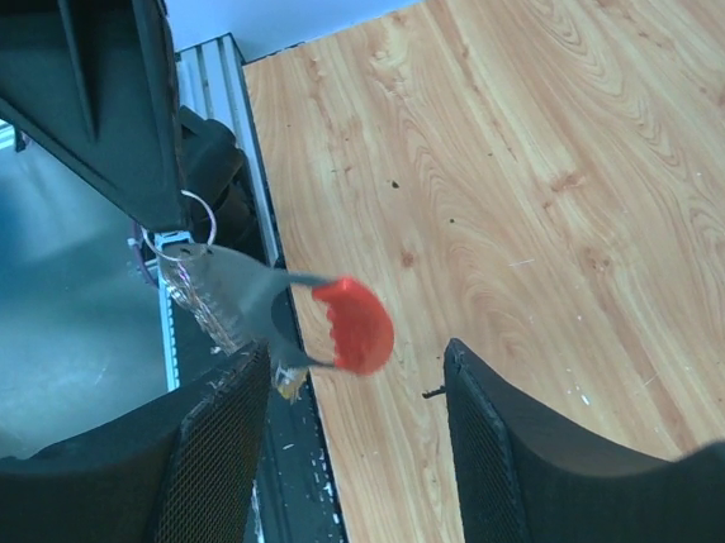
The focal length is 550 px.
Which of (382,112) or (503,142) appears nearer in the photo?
(503,142)

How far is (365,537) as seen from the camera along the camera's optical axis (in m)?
0.417

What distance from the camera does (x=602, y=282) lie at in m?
0.466

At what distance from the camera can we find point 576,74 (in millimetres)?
575

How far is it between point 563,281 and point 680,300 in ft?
0.309

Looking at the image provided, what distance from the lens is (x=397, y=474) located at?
43.3cm

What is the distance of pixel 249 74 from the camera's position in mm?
690

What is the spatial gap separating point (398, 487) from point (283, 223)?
0.286 metres

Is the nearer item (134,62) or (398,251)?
(134,62)

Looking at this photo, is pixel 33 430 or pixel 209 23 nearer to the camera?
pixel 33 430

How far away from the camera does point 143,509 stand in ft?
0.221

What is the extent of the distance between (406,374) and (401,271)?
10.0cm

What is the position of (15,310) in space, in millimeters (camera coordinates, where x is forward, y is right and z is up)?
(593, -373, -42)

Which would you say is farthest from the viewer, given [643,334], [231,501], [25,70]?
[643,334]

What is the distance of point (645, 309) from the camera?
17.61 inches

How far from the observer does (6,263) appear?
62.8 cm

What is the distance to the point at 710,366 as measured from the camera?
416mm

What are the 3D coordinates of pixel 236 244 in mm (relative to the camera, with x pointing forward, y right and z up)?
(555, -127, 27)

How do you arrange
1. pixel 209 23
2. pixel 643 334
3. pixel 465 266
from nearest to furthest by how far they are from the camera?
pixel 643 334 → pixel 465 266 → pixel 209 23

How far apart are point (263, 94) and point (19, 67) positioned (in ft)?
1.697

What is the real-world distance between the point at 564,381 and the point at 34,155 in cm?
68.3

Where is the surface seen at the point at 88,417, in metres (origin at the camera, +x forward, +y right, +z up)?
(0.516, -0.258, -0.137)

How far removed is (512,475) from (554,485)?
19mm
